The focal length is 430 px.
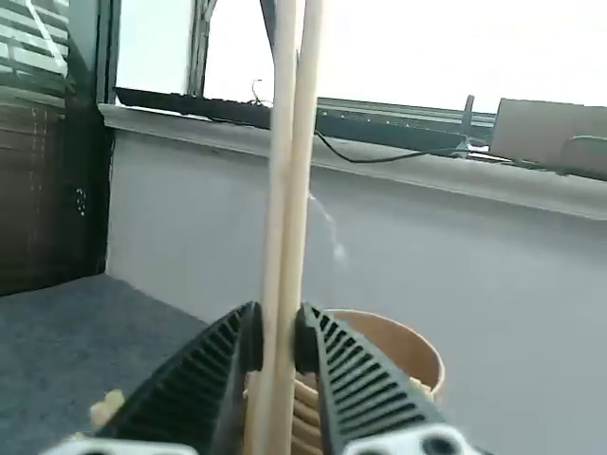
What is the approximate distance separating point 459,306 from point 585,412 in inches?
5.16

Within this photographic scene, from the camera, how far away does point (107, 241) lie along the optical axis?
70.1 cm

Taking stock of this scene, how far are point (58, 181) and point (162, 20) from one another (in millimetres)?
296

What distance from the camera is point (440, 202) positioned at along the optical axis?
1.316ft

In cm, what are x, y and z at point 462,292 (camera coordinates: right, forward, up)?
(13.9, 40.5, -6.1)

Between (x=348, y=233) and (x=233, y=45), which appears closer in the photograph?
(x=348, y=233)

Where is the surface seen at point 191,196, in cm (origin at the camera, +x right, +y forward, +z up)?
(-17.0, 58.8, 4.3)

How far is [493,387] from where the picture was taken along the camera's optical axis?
39.9 cm

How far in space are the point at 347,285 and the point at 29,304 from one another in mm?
406

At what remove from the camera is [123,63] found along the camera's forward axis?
65.3 cm

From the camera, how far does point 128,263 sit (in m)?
0.68

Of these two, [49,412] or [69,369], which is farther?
[69,369]

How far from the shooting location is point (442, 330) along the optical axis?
0.42 metres

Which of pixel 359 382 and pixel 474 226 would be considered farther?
pixel 474 226

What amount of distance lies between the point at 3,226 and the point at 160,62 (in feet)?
1.10

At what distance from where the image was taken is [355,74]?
694 millimetres

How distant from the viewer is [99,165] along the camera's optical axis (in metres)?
0.67
